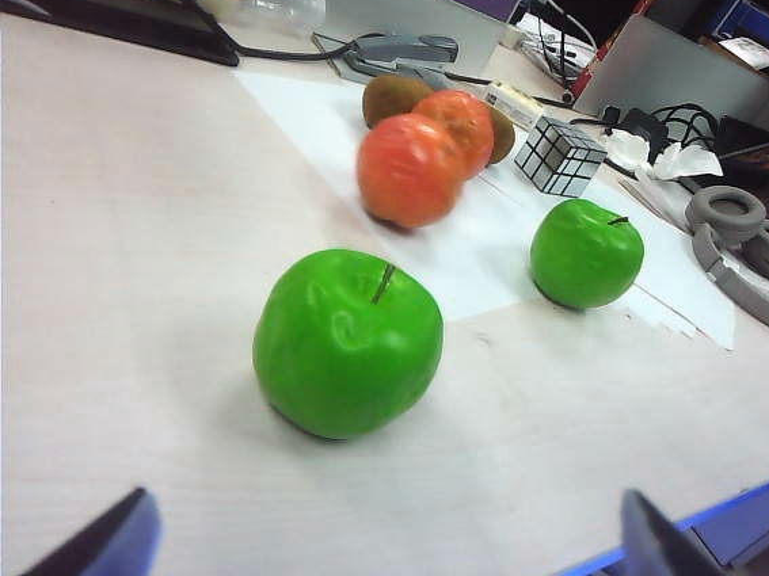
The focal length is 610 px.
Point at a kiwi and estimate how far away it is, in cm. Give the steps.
Location: (389, 95)
Opposite edges: (362, 107), (422, 81)
Span in the image = sqrt((422 - 362)**2 + (107 - 81)**2) = 65 px
Real span ~ 5.8 cm
Depth = focal length * real span / span in the image = 610 * 5.8 / 65 = 54.4 cm
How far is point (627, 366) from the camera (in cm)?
44.0
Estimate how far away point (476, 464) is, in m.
0.30
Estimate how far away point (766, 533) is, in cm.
130.6
